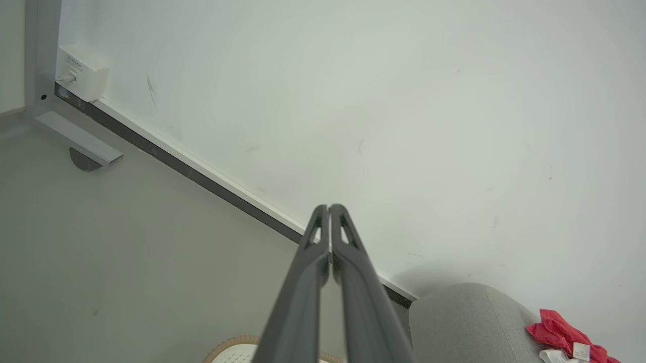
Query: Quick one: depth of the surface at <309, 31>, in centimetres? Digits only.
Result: 47
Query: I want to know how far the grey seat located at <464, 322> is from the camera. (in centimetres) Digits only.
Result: 56
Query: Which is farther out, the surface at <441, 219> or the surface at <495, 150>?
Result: surface at <441, 219>
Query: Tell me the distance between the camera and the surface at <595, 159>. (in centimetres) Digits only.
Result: 53
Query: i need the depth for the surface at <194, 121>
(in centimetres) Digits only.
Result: 60
